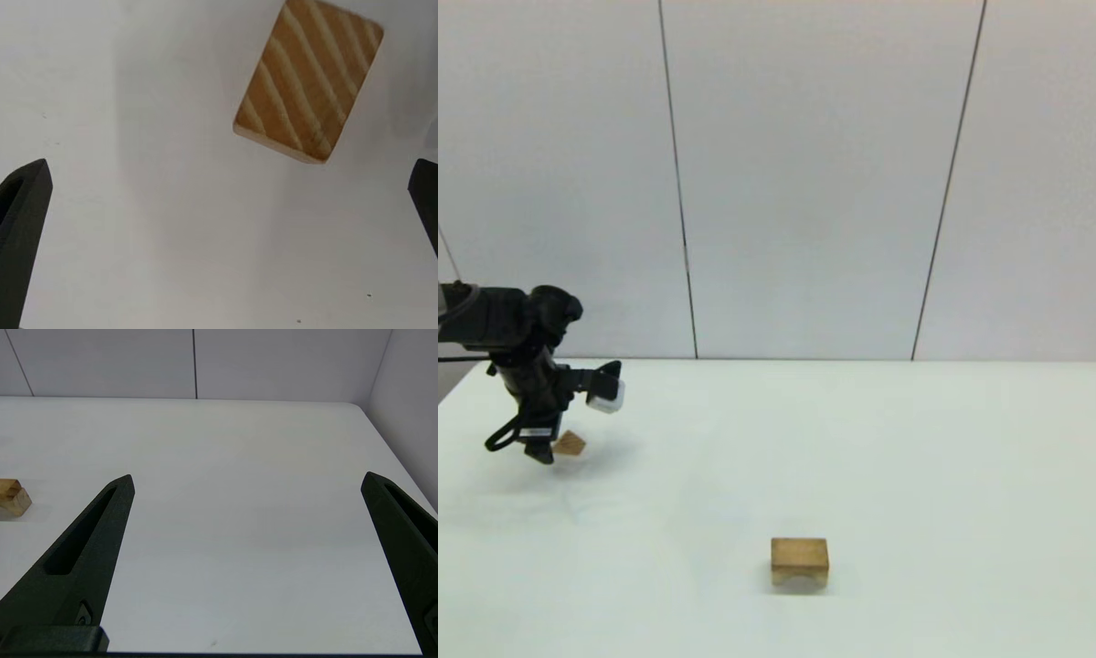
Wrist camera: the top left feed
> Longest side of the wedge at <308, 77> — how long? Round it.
4 cm
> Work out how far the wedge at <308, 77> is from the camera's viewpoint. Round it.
12 cm
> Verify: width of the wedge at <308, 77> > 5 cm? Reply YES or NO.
NO
